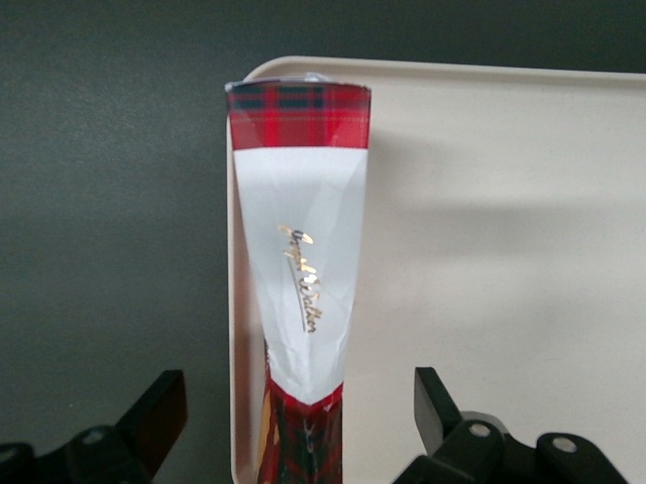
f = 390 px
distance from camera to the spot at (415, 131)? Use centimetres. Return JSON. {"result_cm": 20.9}
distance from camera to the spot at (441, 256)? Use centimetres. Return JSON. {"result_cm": 22.3}
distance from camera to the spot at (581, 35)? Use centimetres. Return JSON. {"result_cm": 20.4}
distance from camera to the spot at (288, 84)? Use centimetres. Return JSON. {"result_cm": 10.1}
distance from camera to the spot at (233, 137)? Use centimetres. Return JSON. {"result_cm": 10.7}
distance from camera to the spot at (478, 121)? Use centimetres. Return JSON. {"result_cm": 21.0}
